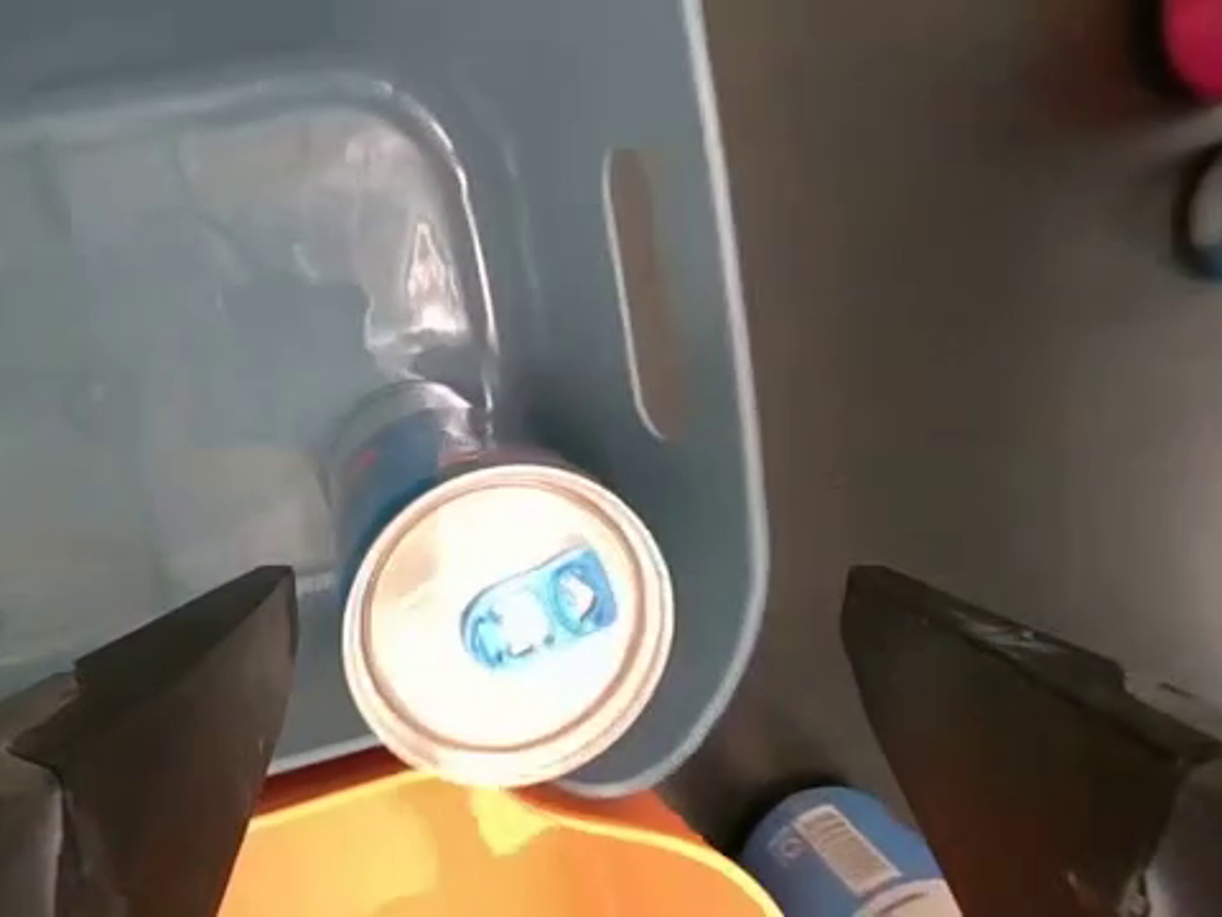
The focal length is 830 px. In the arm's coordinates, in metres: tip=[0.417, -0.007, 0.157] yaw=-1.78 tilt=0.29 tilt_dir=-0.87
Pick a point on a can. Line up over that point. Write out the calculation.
Can: at (505, 576)
Spot straight below the gripper: (530, 564)
Gap right in the image ≈ -0.005 m
Gap up in the image ≈ -0.002 m
Image right, in the arm's axes = (cos(yaw), sin(yaw)) = (cos(-1.78), sin(-1.78)) = (-0.208, -0.978)
Image up, in the arm's axes = (-sin(yaw), cos(yaw)) = (0.978, -0.208)
Move = gap right × image right + gap up × image up = -0.005 × (-0.208, -0.978) + (-0.002) × (0.978, -0.208) = (-0.001, 0.005) m
New position = tip + move = (0.417, -0.007) + (-0.001, 0.005) = (0.416, -0.002) m
Distance to move = √((-0.001)² + 0.005²) = 0.005 m
Lined up already (within 0.02 m)? 0.005 < 0.02, so yes
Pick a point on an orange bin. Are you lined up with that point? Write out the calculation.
Orange bin: at (380, 841)
Spot straight below the gripper: (530, 564)
Gap right in the image ≈ -0.018 m
Gap up in the image ≈ -0.127 m
Image right, in the arm's axes = (cos(yaw), sin(yaw)) = (cos(-1.78), sin(-1.78)) = (-0.208, -0.978)
Image up, in the arm's axes = (-sin(yaw), cos(yaw)) = (0.978, -0.208)
Move = gap right × image right + gap up × image up = -0.018 × (-0.208, -0.978) + (-0.127) × (0.978, -0.208) = (-0.120, 0.044) m
New position = tip + move = (0.417, -0.007) + (-0.120, 0.044) = (0.297, 0.037) m
Distance to move = √((-0.120)² + 0.044²) = 0.128 m
Lined up (within 0.02 m)? 0.128 ≥ 0.02, so no
